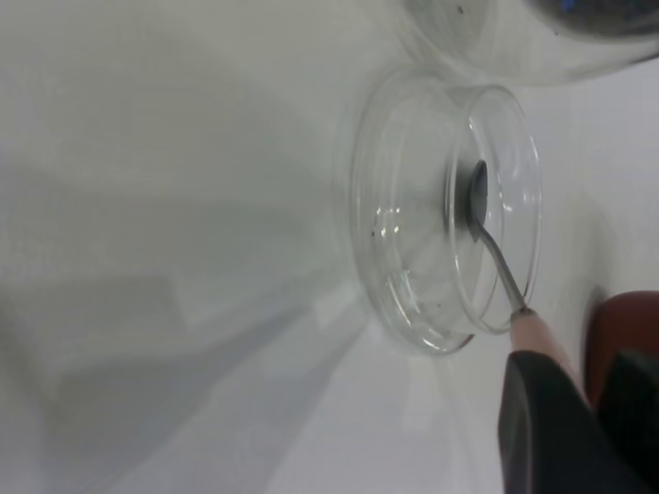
- Where along the depth axis is the surface at (255, 420), counting from the camera?
- 14.4 centimeters
- What's the z-distance of the cup lid @ (412, 248) from the camera?
- 20.3 centimeters
- What's the z-distance of the surface at (312, 237) from the camera?
- 16.1 centimeters
- Compute the norm of the vector from the surface at (304, 223) to the cup lid @ (412, 248).
- 5.6 centimeters
- What's the range from the camera to the surface at (214, 369)?
- 13.4 centimeters
- Tell me which of the surface at (320, 297) and the surface at (164, 140) sits nearer to the lens.
- the surface at (164, 140)
